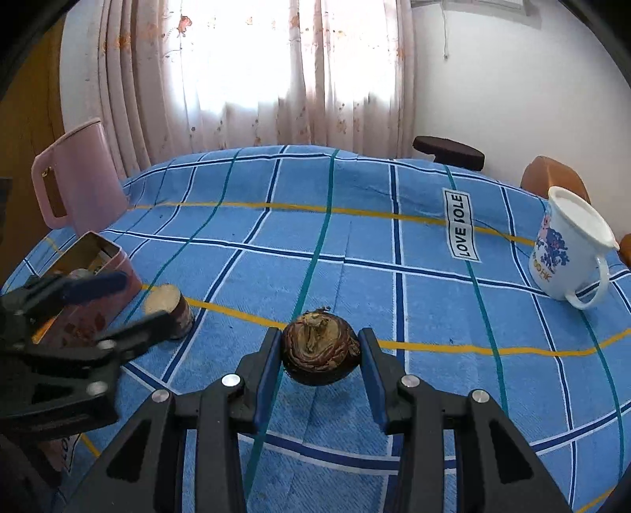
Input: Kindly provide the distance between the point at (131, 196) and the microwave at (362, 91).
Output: There isn't a microwave in this view.
Input: between the point at (416, 117) and the point at (174, 138) which is further from camera
Output: The point at (416, 117) is further.
